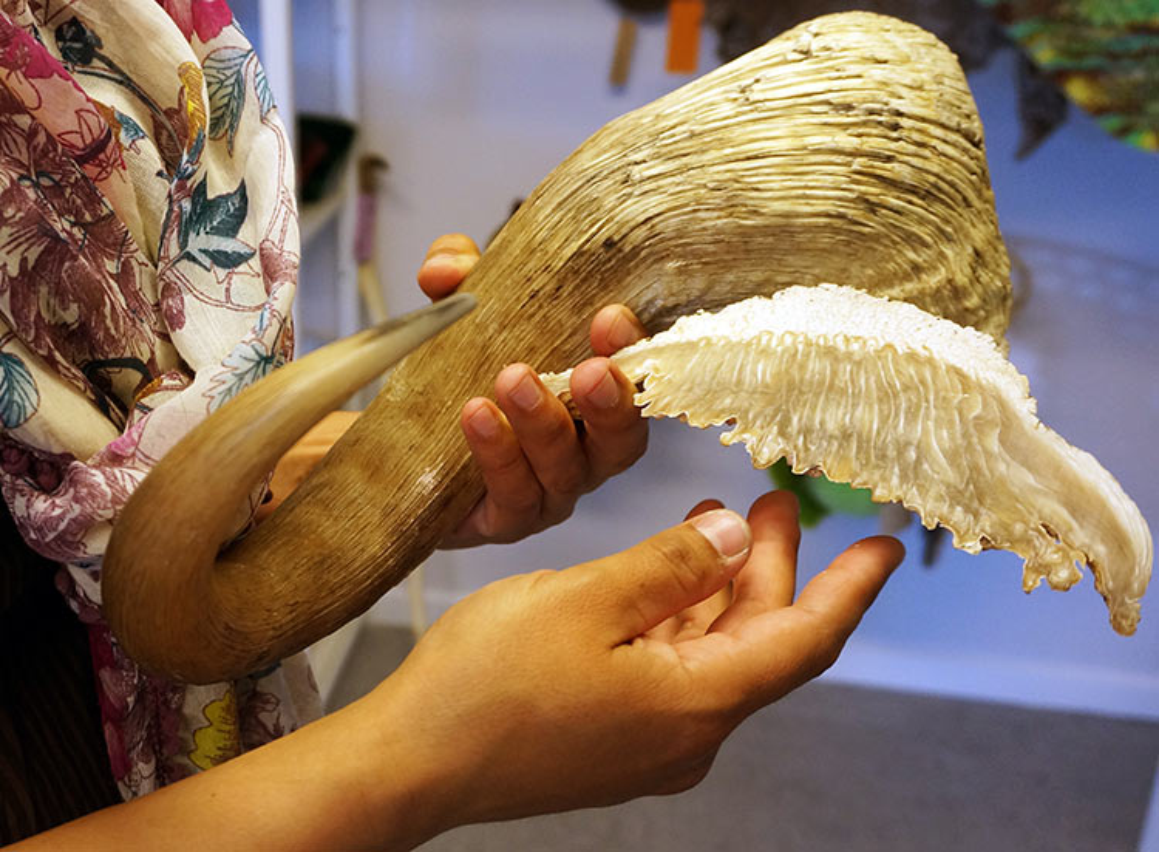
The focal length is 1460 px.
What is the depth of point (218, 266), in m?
0.487
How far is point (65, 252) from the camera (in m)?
0.462
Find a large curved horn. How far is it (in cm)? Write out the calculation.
Location: (575, 248)
Edge pixels: (124, 637), (958, 68)
Apparent span = √((958 − 124)² + (637 − 68)²) = 1010 px
Actual span ≈ 34.0 cm
Depth = focal length × actual span / apparent span = 1460 × 34.0 / 1010 = 49.1 cm
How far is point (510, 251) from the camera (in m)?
0.515
